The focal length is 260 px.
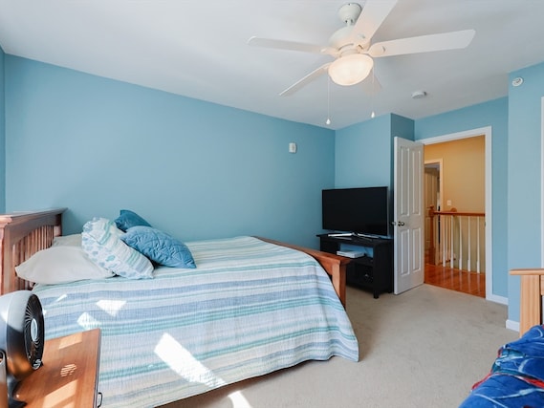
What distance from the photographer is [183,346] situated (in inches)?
59.7

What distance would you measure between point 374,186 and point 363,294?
147 centimetres

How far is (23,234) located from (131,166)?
142 centimetres

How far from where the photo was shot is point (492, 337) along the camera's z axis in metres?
2.25

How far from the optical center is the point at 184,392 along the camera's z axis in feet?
4.97

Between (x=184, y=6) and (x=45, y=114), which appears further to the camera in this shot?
(x=45, y=114)

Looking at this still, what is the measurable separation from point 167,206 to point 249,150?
124cm

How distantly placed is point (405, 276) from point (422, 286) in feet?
1.44

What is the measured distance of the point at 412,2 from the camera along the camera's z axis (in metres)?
1.51

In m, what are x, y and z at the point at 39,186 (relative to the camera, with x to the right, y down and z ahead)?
(-2.00, -0.15, 2.24)

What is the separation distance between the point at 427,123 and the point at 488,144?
2.60 feet

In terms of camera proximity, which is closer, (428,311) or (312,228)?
(428,311)

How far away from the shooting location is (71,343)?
91cm

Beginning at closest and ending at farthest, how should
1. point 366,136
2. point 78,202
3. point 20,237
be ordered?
point 20,237
point 78,202
point 366,136

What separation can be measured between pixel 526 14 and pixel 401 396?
2.52 m

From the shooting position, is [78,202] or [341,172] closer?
[78,202]

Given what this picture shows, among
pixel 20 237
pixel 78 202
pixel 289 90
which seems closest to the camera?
pixel 20 237

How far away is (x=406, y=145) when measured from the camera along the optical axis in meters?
3.44

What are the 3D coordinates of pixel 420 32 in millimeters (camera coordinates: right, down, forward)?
(1041, -1202, 1809)

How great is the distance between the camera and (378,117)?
3.61m

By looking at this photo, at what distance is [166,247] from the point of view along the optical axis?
173 cm

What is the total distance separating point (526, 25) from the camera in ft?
5.71

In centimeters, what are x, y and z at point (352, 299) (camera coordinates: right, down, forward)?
(100, 118, 320)
